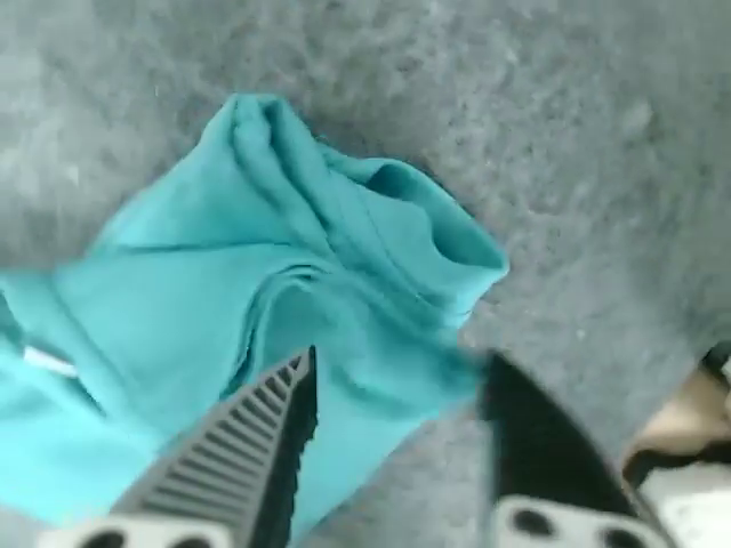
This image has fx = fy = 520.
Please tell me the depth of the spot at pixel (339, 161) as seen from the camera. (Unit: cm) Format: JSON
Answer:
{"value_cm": 14.0}
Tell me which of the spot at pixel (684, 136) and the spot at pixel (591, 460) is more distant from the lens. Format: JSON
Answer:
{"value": "spot at pixel (684, 136)"}
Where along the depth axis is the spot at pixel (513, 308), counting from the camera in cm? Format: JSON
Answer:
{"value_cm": 16.4}
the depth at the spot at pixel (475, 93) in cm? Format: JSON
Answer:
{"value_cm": 13.4}
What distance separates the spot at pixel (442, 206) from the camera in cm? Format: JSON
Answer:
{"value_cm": 14.7}
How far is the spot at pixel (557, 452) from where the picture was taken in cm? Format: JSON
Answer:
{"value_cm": 9.0}
